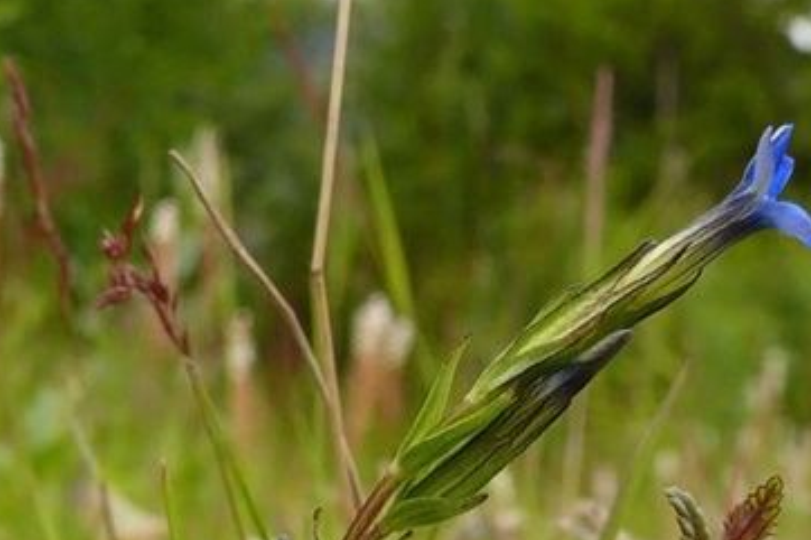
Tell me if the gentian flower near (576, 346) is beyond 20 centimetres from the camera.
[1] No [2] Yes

[2] Yes

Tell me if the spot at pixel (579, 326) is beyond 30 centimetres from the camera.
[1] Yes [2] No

[1] Yes

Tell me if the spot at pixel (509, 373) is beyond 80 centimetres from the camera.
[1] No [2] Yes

[1] No

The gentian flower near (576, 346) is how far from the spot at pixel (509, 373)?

0.9 centimetres.

